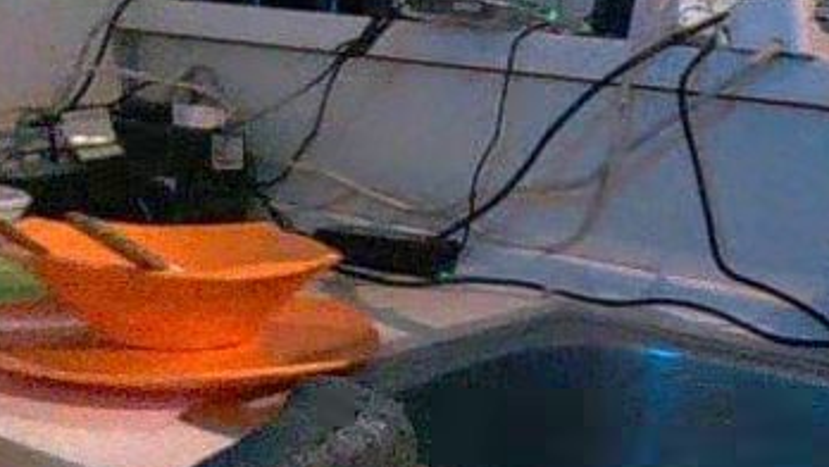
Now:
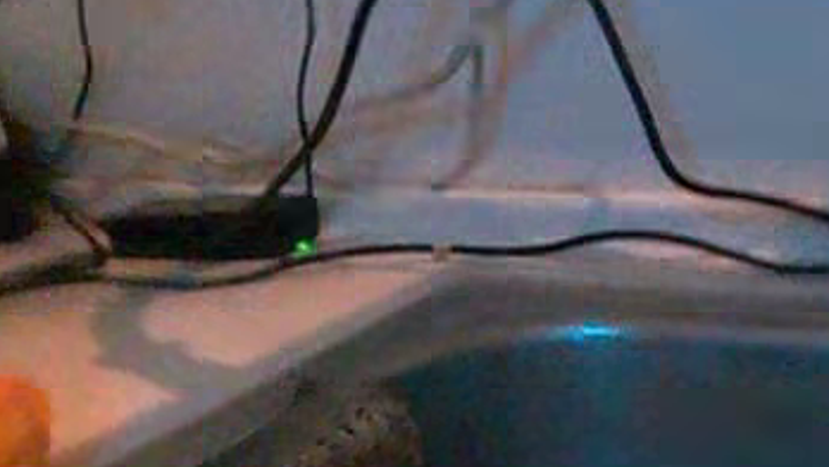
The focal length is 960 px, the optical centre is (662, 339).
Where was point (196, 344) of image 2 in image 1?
[401, 312]
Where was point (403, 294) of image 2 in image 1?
[528, 310]
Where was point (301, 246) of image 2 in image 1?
[442, 273]
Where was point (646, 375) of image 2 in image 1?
[682, 381]
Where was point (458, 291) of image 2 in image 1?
[564, 315]
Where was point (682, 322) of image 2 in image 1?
[709, 353]
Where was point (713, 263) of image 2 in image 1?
[731, 329]
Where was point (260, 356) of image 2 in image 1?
[448, 324]
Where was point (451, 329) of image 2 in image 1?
[565, 332]
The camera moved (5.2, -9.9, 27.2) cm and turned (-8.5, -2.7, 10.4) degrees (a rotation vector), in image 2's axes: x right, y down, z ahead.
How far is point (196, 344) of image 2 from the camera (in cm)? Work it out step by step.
Match in image 1: (401, 312)
Lens distortion: small
Corrected for the turn = (401, 312) rotated by (8.5, 2.7, -10.4) degrees = (433, 214)
Parallax in x = 433 - 196 = 237 px
Pixels from centre = 433 - 662 = -229 px
Depth = (focal length * move right - pixels from centre * move ahead) / parallax = (960 * 5.2 - (-229) * 27.2) / 237 = (4992 - (-6228.8)) / 237 = 11220.8 / 237 = 47.3 cm
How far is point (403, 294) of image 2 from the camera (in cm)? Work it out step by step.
Match in image 1: (528, 310)
Lens distortion: small
Corrected for the turn = (528, 310) rotated by (8.5, 2.7, -10.4) degrees = (556, 188)
Parallax in x = 556 - 403 = 153 px
Pixels from centre = 556 - 662 = -106 px
Depth = (focal length * move right - pixels from centre * move ahead) / parallax = (960 * 5.2 - (-106) * 27.2) / 153 = (4992 - (-2883.2)) / 153 = 7875.2 / 153 = 51.5 cm
